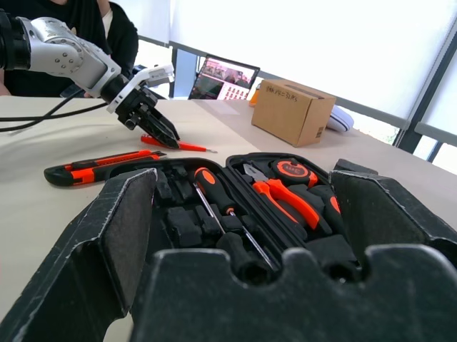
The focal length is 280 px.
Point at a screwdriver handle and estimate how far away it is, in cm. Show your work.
Location: (207, 181)
Endpoints: (206, 196), (222, 185)
Span in pixels = √((222 - 206)² + (196 - 185)²) = 19 px
Actual span ≈ 2.4 cm
Distance = focal length × actual span / span in pixels = 280 × 2.4 / 19 = 35.4 cm
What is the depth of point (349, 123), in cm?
69.2
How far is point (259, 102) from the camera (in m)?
0.61
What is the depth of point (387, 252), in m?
0.05
